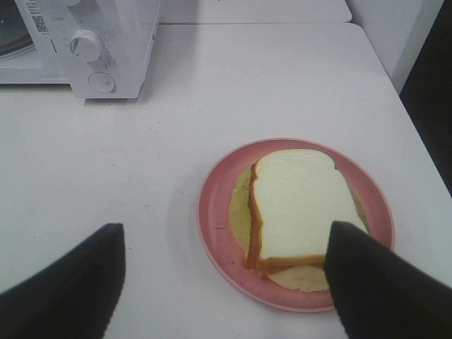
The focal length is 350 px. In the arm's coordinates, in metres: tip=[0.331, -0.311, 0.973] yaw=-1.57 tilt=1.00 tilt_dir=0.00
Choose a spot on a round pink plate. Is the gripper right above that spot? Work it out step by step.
Round pink plate: at (219, 226)
Going straight down, the gripper lands: below the image
Error right in the image ~ 0.001 m
Error up in the image ~ 0.125 m
Image right, in the arm's axes = (cos(yaw), sin(yaw)) = (cos(-1.57), sin(-1.57)) = (0.001, -1.000)
Image up, in the arm's axes = (-sin(yaw), cos(yaw)) = (1.000, 0.001)
Move = error right * image right + error up * image up = 0.001 * (0.001, -1.000) + 0.125 * (1.000, 0.001) = (0.125, -0.001) m
Target = tip + move = (0.331, -0.311) + (0.125, -0.001) = (0.456, -0.312) m
Length of the move = sqrt(0.125**2 + (-0.001)**2) = 0.125 m
Lined up (within 0.02 m)? 0.125 >= 0.02, so no
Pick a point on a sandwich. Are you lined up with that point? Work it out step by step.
Sandwich: at (300, 205)
Going straight down, the gripper lands: below the image
Error right in the image ~ 0.082 m
Error up in the image ~ 0.125 m
Image right, in the arm's axes = (cos(yaw), sin(yaw)) = (cos(-1.57), sin(-1.57)) = (0.001, -1.000)
Image up, in the arm's axes = (-sin(yaw), cos(yaw)) = (1.000, 0.001)
Move = error right * image right + error up * image up = 0.082 * (0.001, -1.000) + 0.125 * (1.000, 0.001) = (0.125, -0.082) m
Target = tip + move = (0.331, -0.311) + (0.125, -0.082) = (0.456, -0.393) m
Length of the move = sqrt(0.125**2 + (-0.082)**2) = 0.149 m
Lined up (within 0.02 m)? 0.149 >= 0.02, so no
